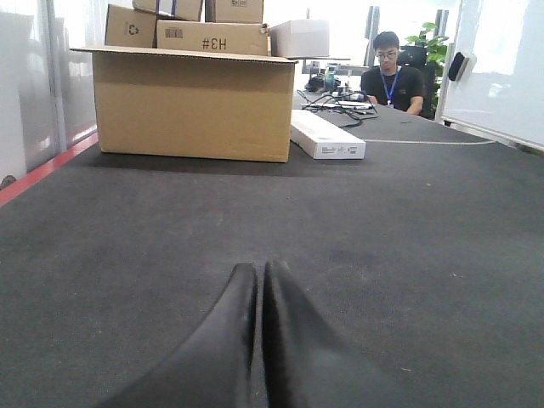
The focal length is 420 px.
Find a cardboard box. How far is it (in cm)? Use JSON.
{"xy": [167, 102], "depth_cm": 96.6}
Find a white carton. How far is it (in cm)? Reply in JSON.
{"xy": [321, 139], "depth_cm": 109.3}
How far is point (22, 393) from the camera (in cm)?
31.9
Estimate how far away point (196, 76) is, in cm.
94.5
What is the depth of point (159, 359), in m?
0.36
